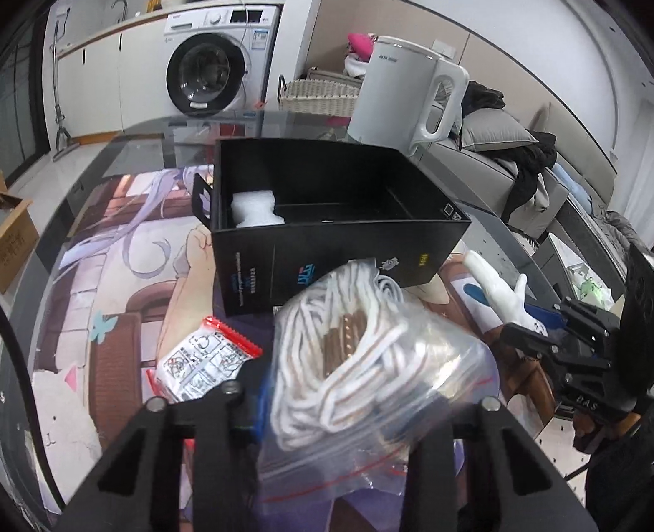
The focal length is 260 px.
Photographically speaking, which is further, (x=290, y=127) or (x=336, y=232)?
(x=290, y=127)

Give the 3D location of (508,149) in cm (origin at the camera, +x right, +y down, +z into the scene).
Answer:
(105.1, -68.0, 109.3)

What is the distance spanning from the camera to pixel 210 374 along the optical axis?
111mm

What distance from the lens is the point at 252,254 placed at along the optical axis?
12.4cm

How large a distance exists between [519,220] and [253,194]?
176.3 cm

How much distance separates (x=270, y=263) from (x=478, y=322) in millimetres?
191

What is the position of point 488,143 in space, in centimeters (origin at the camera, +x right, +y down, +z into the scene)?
(87.3, -66.8, 107.4)

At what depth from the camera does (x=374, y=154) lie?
0.763 ft

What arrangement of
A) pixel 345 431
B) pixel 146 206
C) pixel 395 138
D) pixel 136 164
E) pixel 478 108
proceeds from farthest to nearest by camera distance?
pixel 478 108, pixel 395 138, pixel 136 164, pixel 146 206, pixel 345 431

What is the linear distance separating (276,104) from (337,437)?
1389 millimetres

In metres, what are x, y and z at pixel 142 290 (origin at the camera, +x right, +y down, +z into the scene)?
(-0.137, 0.017, 0.154)

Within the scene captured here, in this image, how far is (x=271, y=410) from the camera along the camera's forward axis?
76 millimetres

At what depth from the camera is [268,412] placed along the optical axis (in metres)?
0.075

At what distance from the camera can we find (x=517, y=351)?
17.3 cm

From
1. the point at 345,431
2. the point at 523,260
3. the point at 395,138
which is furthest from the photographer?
the point at 395,138

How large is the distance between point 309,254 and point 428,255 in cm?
9.7

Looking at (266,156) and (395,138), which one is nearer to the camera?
(266,156)

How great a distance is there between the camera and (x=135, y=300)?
5.78 inches

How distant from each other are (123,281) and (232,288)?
0.346 feet

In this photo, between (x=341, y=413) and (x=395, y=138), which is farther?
(x=395, y=138)

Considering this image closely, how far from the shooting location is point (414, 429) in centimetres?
6.2

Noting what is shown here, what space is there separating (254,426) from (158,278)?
151mm

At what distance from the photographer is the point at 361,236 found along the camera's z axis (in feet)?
0.468
